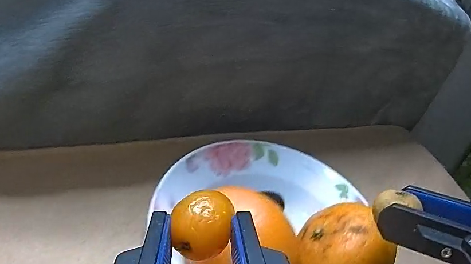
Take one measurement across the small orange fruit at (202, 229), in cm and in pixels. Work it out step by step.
True size ≈ 2.5 cm
Endpoints: (202, 190), (202, 260)
Size in the image = 260 − 190 = 70 px
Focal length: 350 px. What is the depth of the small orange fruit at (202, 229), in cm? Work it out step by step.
Distance = focal length × true size ÷ size in the image = 350 × 2.5 ÷ 70 = 12.5 cm
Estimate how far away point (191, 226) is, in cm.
11.6
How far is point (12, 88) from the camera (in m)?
0.19
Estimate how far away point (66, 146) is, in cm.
24.4
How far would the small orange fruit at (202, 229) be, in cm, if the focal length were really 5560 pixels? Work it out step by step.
Distance = focal length × true size ÷ size in the image = 5560 × 2.5 ÷ 70 = 198.6 cm
